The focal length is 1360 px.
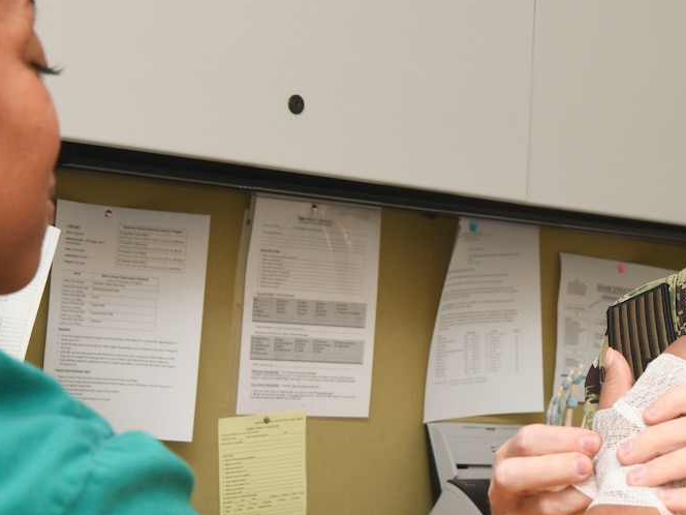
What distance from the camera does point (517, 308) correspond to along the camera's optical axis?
220 centimetres

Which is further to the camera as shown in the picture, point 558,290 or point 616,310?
point 558,290

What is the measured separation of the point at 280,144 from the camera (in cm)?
168

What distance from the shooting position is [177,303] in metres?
1.92

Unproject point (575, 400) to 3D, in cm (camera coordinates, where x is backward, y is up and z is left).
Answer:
(-147, -16, -25)

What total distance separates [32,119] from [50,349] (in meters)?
1.15

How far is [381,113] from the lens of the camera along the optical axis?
1.76 meters

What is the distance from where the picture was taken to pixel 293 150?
1.69m

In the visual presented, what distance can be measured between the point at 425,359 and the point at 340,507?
270 millimetres

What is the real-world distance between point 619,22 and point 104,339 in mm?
871

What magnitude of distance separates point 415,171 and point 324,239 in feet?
0.99

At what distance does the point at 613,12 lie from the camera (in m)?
2.00

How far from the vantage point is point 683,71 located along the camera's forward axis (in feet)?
6.78

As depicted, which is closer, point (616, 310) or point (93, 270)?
point (616, 310)

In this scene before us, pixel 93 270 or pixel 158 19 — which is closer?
pixel 158 19

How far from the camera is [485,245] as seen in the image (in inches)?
85.8

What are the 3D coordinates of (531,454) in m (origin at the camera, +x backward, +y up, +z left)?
(-1.07, -0.15, -0.15)

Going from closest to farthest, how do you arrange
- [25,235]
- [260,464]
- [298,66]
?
[25,235]
[298,66]
[260,464]

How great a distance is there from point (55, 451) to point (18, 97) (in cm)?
21

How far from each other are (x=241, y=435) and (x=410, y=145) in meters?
0.50

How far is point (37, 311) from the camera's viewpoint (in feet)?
5.93

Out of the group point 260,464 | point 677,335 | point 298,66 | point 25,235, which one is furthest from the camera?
point 260,464

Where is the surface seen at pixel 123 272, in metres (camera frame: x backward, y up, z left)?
(-1.89, -0.02, 0.29)
